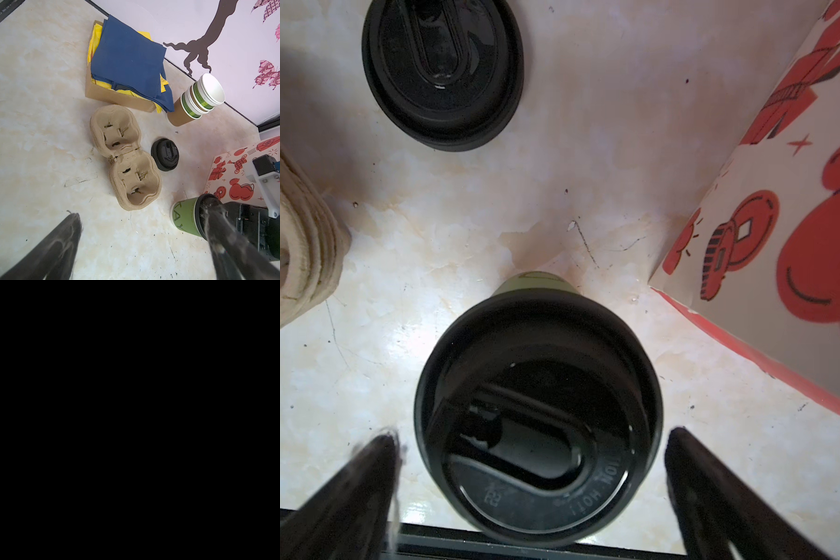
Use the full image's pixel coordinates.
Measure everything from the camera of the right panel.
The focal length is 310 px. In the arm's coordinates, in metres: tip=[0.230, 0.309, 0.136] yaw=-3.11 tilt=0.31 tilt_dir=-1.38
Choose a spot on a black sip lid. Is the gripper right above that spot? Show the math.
Black sip lid: at (539, 425)
Spot straight below the gripper: (529, 435)
Error right in the image: about 0.003 m
Error up in the image: about 0.003 m
Image right, in the arm's axes = (cos(yaw), sin(yaw)) = (cos(-3.11), sin(-3.11)) = (-1.000, -0.032)
Image up, in the arm's axes = (-sin(yaw), cos(yaw)) = (0.032, -1.000)
Move = error right * image right + error up * image up = 0.003 * (-1.000, -0.032) + 0.003 * (0.032, -1.000) = (-0.003, -0.003) m
Target = tip + move = (0.230, 0.309) + (-0.003, -0.003) = (0.227, 0.306) m
Length of the move = sqrt((-0.003)^2 + (-0.003)^2) = 0.004 m
Lined up (within 0.02 m)? 0.004 < 0.02, so yes
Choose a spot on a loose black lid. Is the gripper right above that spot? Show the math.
Loose black lid: at (443, 73)
Spot straight below the gripper: (529, 435)
Error right in the image: about -0.050 m
Error up in the image: about 0.133 m
Image right, in the arm's axes = (cos(yaw), sin(yaw)) = (cos(-3.11), sin(-3.11)) = (-1.000, -0.032)
Image up, in the arm's axes = (-sin(yaw), cos(yaw)) = (0.032, -1.000)
Move = error right * image right + error up * image up = -0.050 * (-1.000, -0.032) + 0.133 * (0.032, -1.000) = (0.054, -0.131) m
Target = tip + move = (0.230, 0.309) + (0.054, -0.131) = (0.284, 0.178) m
Length of the move = sqrt(0.054^2 + (-0.131)^2) = 0.142 m
Lined up (within 0.02 m)? 0.142 >= 0.02, so no
